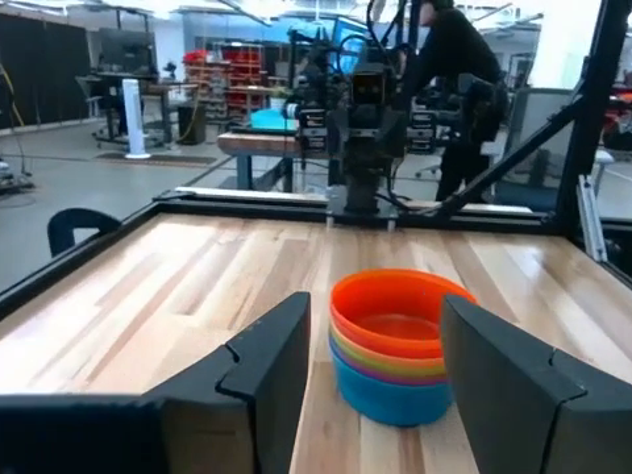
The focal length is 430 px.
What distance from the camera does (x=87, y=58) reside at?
5383 mm

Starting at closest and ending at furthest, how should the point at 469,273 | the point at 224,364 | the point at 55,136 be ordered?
the point at 224,364 < the point at 469,273 < the point at 55,136

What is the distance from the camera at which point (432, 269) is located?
58.3cm

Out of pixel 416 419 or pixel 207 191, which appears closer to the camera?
pixel 416 419

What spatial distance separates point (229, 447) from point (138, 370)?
0.37 metres

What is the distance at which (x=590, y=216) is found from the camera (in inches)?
26.30

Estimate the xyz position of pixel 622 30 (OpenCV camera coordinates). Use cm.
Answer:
(46.1, -31.1, 60.9)

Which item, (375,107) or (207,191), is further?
(207,191)

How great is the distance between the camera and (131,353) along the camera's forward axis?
0.40 meters

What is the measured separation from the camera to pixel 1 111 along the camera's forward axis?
3828 millimetres

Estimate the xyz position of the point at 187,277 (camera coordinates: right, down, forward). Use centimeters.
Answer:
(-16.1, 5.1, 55.0)

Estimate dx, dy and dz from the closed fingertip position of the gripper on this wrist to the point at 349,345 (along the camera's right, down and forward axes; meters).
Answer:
(0.006, 0.055, 0.185)

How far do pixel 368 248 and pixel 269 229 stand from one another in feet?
0.57

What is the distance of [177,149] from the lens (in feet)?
17.64

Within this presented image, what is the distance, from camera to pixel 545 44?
3538 mm

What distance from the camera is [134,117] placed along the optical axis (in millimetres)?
4929

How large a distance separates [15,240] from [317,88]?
2341 mm

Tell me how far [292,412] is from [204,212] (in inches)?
28.48

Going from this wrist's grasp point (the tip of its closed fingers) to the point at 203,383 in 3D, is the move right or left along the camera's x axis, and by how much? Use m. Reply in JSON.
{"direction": "left", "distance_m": 0.034}

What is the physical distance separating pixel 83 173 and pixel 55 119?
1.27m

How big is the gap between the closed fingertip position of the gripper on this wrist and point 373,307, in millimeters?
273

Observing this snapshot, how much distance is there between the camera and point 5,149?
4.93 metres

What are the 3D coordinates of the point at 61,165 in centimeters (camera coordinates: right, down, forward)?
(-269.9, -76.1, 469.2)

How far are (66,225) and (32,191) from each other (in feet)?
12.61

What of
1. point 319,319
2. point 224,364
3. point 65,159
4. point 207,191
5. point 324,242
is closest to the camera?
point 224,364

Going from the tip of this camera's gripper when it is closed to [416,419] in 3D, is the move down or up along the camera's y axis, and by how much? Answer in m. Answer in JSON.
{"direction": "down", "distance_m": 0.115}

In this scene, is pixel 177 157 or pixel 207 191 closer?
pixel 207 191
